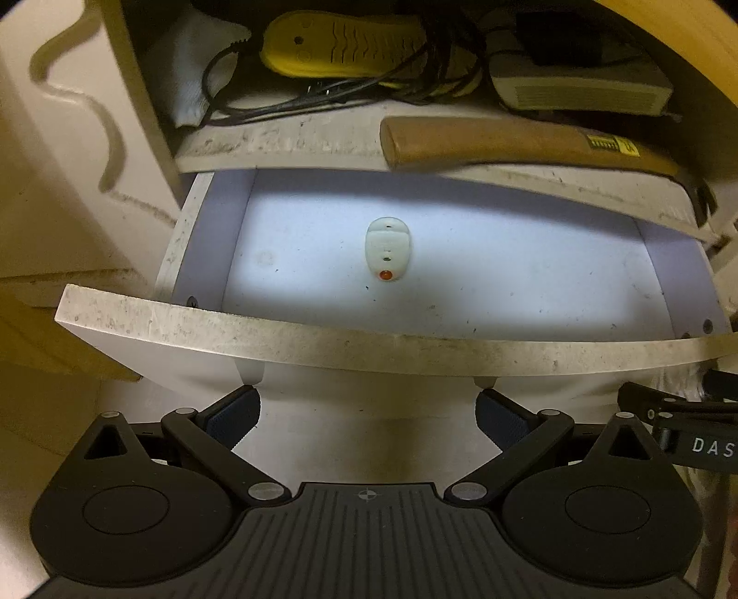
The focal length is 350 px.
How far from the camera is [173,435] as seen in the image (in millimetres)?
77

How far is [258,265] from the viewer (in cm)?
23.2

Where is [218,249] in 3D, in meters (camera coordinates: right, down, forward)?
(-0.095, -0.040, 0.206)

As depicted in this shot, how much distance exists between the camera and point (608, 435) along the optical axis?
0.071 m

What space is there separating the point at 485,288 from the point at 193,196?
202 millimetres

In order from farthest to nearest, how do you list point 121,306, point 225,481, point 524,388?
point 524,388 → point 121,306 → point 225,481

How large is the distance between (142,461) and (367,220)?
22.4cm

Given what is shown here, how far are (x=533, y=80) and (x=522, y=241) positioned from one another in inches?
5.11

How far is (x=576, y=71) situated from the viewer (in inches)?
6.19

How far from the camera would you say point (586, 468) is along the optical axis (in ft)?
0.197

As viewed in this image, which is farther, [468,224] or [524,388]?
[468,224]

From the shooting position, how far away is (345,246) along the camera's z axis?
0.795 ft

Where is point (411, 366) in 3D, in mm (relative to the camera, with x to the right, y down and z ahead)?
(15, 17, 107)

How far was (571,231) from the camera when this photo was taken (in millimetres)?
265

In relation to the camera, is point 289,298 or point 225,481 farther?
point 289,298

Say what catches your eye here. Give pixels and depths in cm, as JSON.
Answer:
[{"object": "wooden-handled hammer", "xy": [517, 142], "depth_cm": 15.7}, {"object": "red button", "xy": [386, 275], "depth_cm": 23.5}, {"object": "drawer", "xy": [369, 351], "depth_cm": 10.6}, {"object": "yellow power strip", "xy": [340, 44], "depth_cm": 15.0}, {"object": "grey box", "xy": [580, 88], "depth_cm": 16.4}]

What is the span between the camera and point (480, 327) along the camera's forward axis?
8.81 inches

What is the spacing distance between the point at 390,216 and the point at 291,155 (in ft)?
0.343
